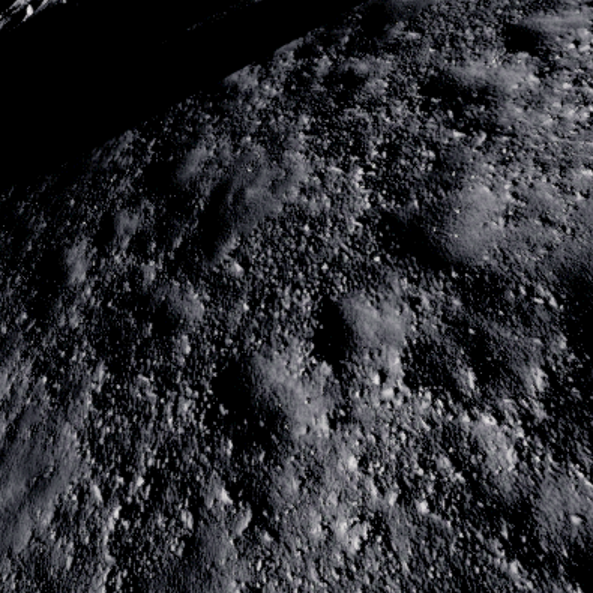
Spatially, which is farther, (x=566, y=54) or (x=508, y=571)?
(x=566, y=54)

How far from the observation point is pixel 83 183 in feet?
26.0

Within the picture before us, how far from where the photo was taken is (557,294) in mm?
3715

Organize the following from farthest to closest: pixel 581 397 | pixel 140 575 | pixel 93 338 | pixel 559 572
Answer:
pixel 93 338 > pixel 140 575 > pixel 581 397 > pixel 559 572

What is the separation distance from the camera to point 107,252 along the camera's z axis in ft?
21.1

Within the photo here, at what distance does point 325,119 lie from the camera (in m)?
6.18

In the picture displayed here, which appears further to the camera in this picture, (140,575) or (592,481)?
(140,575)

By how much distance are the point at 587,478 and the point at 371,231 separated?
102 inches

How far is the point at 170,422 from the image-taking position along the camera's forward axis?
4470 mm

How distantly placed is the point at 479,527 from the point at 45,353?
4.95 m

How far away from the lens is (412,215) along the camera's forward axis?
4.71 meters

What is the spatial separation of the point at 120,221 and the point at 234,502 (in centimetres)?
448

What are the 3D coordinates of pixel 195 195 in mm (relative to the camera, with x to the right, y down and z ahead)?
(-1394, -1400, 6370)

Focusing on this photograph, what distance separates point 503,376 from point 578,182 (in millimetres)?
1848

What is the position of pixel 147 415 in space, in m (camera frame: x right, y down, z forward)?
(-1.45, 1.12, 4.61)

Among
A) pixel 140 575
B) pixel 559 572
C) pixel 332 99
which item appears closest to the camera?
pixel 559 572

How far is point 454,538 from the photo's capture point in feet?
10.4

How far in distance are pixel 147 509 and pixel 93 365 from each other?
1.87 meters

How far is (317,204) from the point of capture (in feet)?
17.5

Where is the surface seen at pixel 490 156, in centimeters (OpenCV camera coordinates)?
(184, -137, 472)

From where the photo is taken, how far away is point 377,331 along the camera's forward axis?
4.17 metres

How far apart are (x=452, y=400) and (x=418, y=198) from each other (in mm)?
2066

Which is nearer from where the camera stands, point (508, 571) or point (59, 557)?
point (508, 571)
